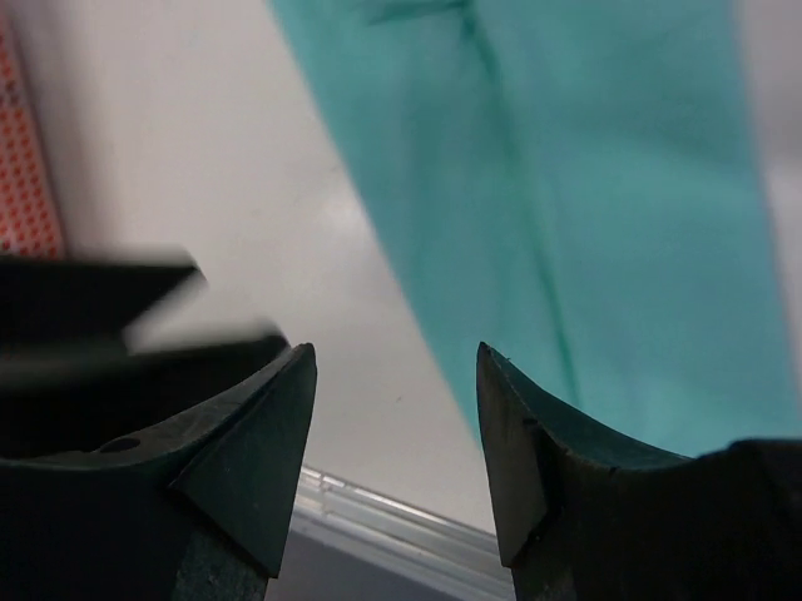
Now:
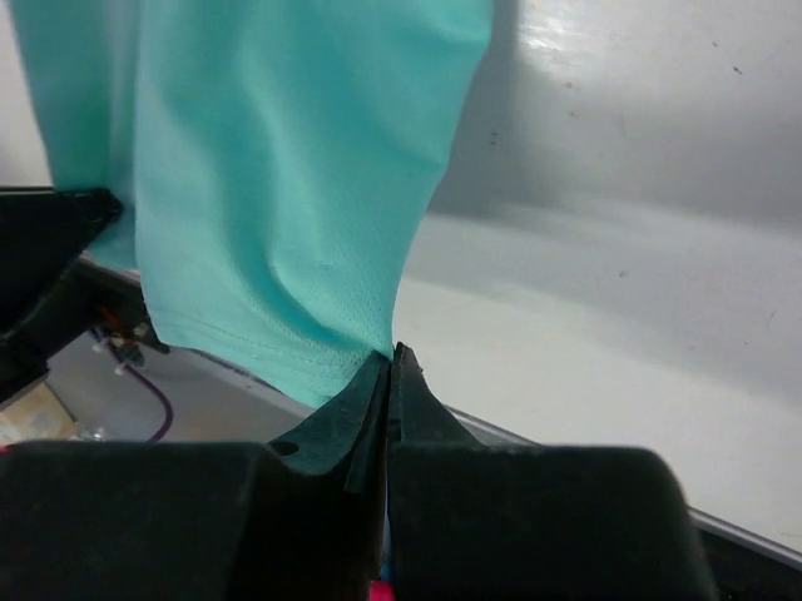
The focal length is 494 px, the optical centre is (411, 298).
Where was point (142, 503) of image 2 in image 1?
on the gripper
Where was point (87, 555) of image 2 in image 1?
on the gripper
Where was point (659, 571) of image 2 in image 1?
on the gripper
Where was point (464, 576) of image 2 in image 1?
on the gripper
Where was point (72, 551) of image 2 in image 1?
on the gripper
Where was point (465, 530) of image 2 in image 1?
on the gripper
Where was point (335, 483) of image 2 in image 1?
on the gripper
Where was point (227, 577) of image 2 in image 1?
on the gripper
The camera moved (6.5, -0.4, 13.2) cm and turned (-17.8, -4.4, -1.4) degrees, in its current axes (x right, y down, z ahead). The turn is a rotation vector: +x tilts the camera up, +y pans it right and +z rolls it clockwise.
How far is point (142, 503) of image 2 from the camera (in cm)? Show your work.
Same point in image 1: it moves with the camera, so can't triangulate
Depth ≈ 3.1 cm
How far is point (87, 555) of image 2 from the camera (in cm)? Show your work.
Same point in image 1: it moves with the camera, so can't triangulate
Depth ≈ 3.0 cm
